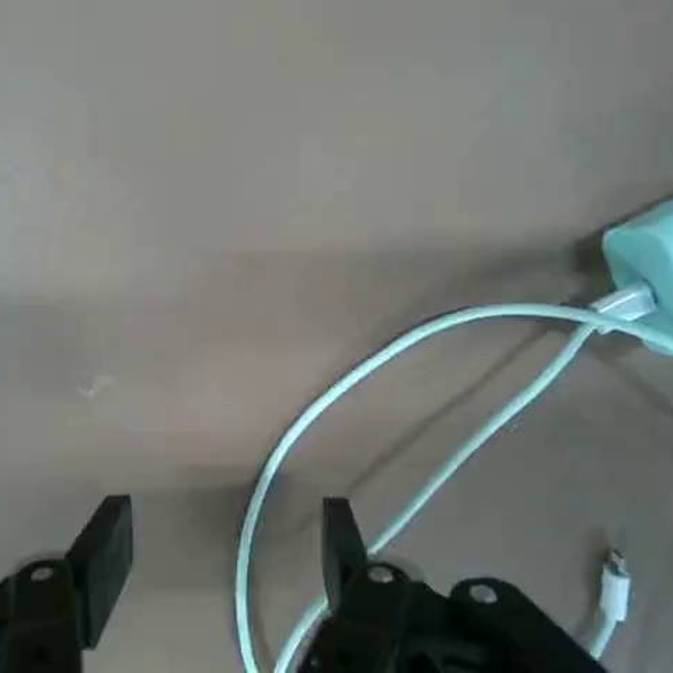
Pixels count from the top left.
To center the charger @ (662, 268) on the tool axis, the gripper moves twelve centimetres to the right and seven centimetres up.
